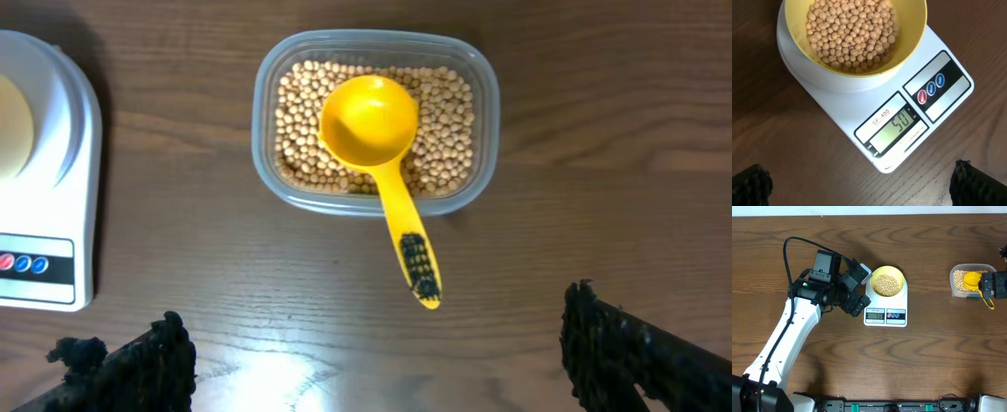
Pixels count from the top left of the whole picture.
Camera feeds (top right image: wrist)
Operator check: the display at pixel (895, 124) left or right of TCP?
Right

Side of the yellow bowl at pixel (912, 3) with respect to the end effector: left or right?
Right

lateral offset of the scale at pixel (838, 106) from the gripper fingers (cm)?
Left 2.4 centimetres

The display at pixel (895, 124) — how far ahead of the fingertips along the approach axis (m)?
Approx. 0.135 metres

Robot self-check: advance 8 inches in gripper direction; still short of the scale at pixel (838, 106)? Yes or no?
No

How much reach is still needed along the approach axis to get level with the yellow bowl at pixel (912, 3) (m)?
Approx. 0.152 metres

